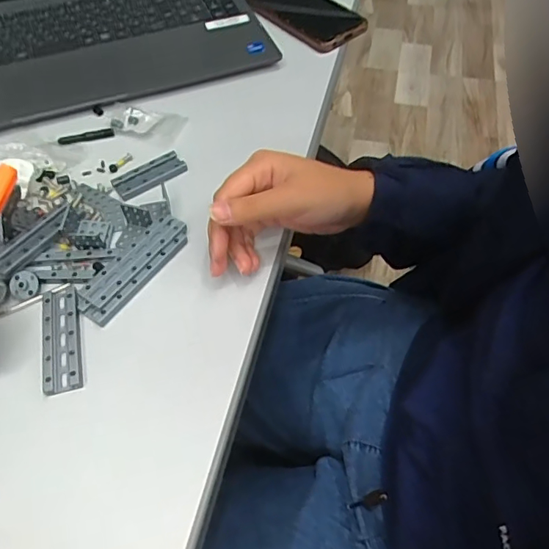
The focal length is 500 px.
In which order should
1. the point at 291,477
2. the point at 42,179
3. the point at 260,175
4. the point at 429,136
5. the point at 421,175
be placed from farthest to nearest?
the point at 429,136, the point at 291,477, the point at 42,179, the point at 421,175, the point at 260,175

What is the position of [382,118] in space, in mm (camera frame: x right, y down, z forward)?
(326, -469, 1505)

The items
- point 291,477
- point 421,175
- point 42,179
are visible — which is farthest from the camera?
point 291,477

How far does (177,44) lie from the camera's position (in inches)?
22.57

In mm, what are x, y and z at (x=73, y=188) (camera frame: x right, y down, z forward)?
(-175, -75, 436)

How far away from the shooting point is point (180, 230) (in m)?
0.40

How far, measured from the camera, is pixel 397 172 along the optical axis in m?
0.39

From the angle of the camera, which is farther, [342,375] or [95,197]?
[342,375]

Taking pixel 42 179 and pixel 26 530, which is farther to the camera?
pixel 42 179

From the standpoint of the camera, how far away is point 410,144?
4.572 ft

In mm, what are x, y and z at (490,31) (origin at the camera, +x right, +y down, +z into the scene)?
(741, -834, 1714)

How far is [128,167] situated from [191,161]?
0.292 feet

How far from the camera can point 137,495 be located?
312mm

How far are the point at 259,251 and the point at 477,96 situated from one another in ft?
4.51

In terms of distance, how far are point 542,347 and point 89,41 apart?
0.54m

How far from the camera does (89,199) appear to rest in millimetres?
427

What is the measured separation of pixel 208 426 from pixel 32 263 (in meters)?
0.18

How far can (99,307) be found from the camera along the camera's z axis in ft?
1.19

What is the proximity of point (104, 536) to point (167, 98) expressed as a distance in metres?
0.39

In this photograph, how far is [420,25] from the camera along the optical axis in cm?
172.9

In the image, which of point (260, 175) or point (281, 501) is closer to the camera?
point (260, 175)

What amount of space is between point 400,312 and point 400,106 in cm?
107.8

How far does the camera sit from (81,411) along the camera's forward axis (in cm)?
33.8
